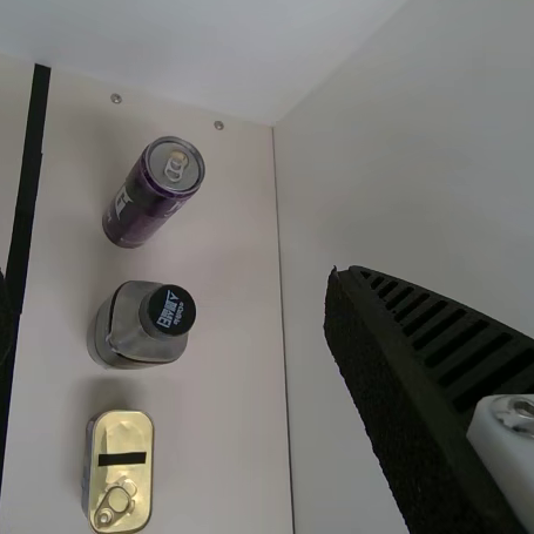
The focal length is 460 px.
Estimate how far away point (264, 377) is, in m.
0.538
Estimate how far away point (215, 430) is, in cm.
49.5
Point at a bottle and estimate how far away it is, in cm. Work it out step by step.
Position in the image: (139, 329)
Opposite edges: (137, 367), (145, 282)
Size in pixels = sqrt((145 - 137)^2 + (367 - 282)^2) = 85 px
Physical size: about 6.9 cm
Depth = focal length * physical size / size in pixels = 460 * 6.9 / 85 = 37.3 cm
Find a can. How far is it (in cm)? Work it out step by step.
Position in the image: (168, 173)
Opposite edges: (130, 171), (173, 214)
Size in pixels = sqrt((173 - 130)^2 + (214 - 171)^2) = 61 px
Physical size: about 5.3 cm
Depth = focal length * physical size / size in pixels = 460 * 5.3 / 61 = 40.0 cm
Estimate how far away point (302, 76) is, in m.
0.563
